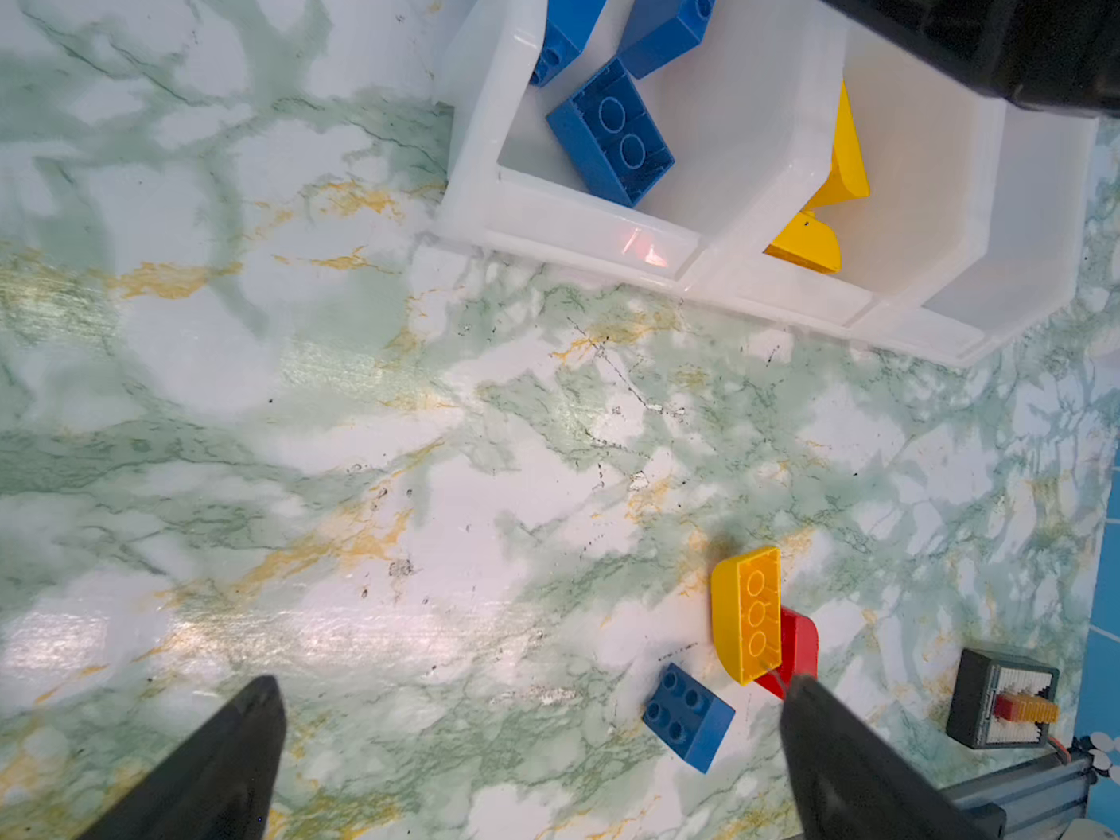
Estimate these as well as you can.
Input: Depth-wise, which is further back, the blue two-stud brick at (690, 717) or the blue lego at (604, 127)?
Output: blue two-stud brick
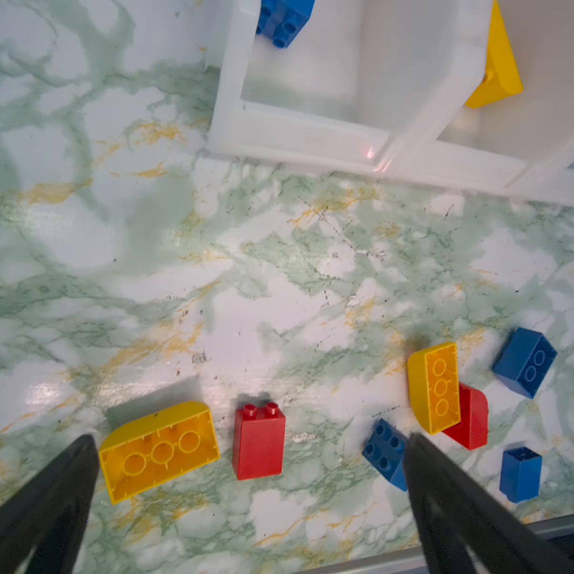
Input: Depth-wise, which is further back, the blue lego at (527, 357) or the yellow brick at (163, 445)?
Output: blue lego
